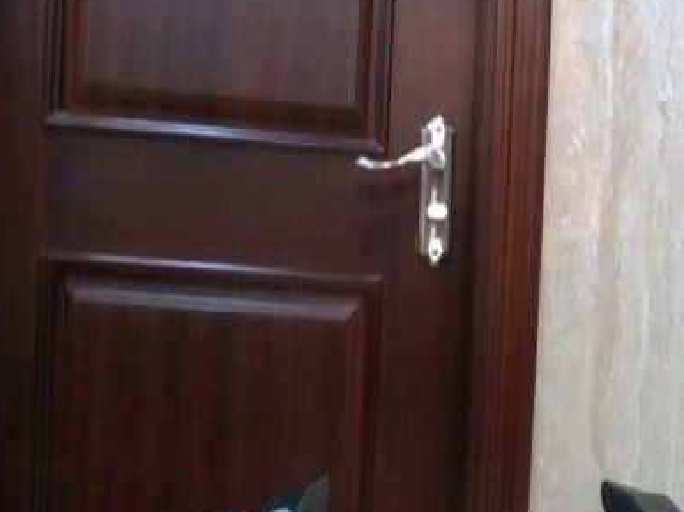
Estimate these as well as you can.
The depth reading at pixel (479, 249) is 70.1 cm.
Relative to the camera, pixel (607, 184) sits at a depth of 65.7 cm.
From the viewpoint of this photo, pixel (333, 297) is 78.7 cm away.
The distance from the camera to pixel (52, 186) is 82.6 cm.
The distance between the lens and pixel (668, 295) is 64.4 cm.
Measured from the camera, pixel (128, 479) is 80.9 cm away.
